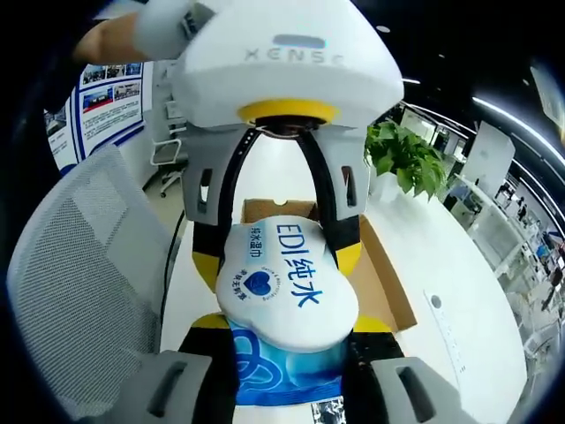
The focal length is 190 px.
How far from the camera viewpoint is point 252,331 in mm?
72

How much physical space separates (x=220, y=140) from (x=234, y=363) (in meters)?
0.105

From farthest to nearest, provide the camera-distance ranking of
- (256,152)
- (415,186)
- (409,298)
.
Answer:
1. (256,152)
2. (415,186)
3. (409,298)

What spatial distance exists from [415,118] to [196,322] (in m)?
6.788

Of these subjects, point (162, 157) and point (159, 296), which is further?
point (162, 157)

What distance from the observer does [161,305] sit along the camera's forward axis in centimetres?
25.8

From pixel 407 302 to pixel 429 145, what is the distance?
0.547 metres

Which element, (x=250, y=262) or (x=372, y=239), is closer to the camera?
(x=250, y=262)

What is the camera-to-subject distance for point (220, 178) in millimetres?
97

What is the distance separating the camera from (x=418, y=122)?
4263 millimetres

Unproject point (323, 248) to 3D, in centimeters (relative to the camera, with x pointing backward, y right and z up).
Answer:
(-11.1, 1.9, -1.3)

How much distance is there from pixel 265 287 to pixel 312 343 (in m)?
0.033

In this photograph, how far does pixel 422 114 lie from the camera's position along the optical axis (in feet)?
13.294

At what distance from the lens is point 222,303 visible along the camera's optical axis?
79 millimetres

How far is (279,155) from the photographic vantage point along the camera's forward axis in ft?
2.737

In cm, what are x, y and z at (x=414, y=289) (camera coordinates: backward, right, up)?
(-36.9, 30.3, -15.5)

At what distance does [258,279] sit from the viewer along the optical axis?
0.086m

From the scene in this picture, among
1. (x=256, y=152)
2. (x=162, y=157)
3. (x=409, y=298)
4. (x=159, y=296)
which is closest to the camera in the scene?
(x=159, y=296)

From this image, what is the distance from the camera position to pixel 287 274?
90 mm

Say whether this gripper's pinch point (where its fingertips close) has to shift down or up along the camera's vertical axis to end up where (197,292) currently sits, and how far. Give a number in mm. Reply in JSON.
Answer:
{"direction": "down", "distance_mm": 65}

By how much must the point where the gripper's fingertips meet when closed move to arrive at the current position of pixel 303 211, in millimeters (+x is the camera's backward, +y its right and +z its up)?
(-285, 15, 88)

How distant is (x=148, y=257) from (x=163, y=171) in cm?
217.3

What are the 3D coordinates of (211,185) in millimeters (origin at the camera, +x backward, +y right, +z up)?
(-98, -46, 24)

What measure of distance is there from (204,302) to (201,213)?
248 millimetres

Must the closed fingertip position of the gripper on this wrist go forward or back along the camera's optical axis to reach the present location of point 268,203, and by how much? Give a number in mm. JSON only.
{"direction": "forward", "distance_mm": 259}

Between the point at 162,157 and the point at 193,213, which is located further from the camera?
the point at 162,157

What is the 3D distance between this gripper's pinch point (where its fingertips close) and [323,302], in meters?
0.053
